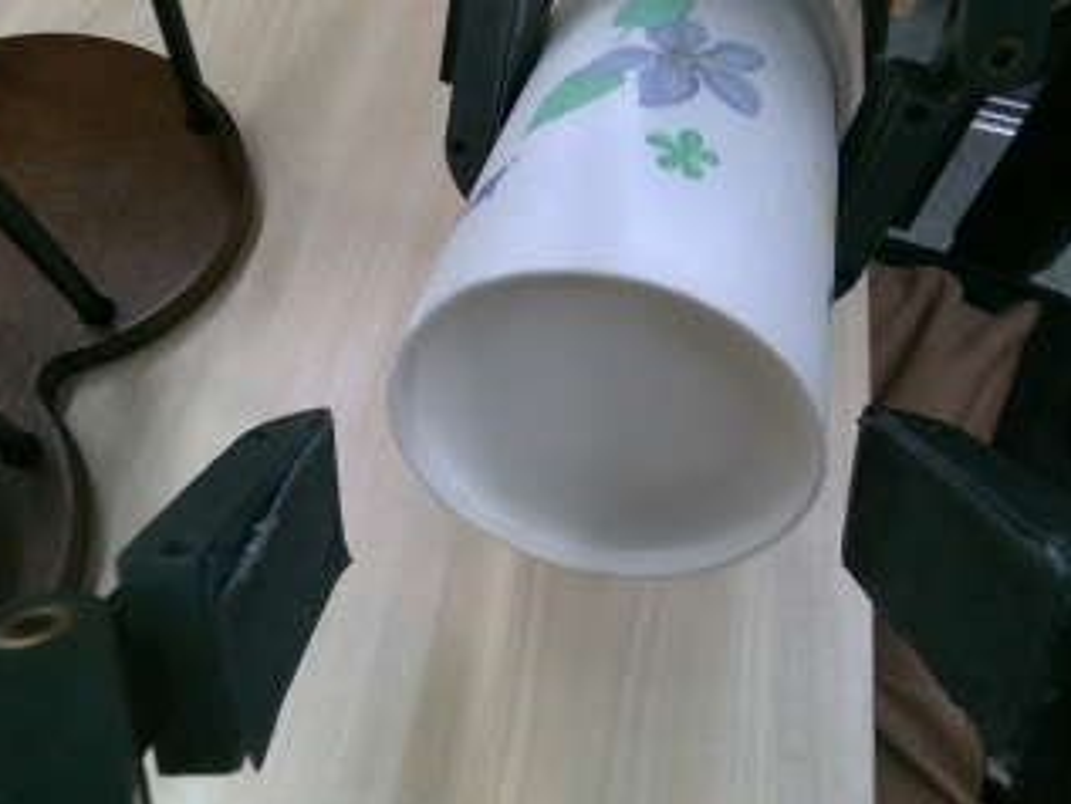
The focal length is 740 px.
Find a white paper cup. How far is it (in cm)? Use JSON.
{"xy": [609, 373], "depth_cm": 8.6}
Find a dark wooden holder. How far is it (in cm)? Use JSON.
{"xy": [136, 194], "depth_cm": 19.5}
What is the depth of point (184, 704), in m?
0.066
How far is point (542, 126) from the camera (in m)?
0.095
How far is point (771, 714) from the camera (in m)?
0.172
